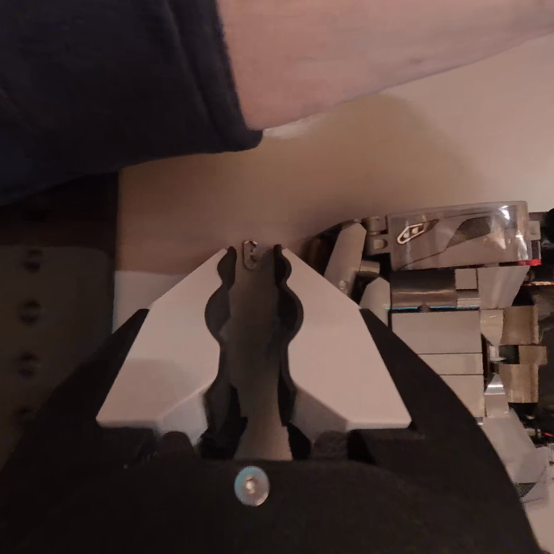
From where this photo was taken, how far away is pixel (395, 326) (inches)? Close to 5 inches.
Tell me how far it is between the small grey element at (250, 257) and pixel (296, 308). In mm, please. About 63 millimetres apart.
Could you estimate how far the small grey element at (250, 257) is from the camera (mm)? The depth is 155 millimetres.
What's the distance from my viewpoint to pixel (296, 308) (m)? It's roughly 0.10 metres from the lens.
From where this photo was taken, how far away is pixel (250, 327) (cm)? I'd say 16 centimetres.
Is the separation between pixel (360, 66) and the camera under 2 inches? No.
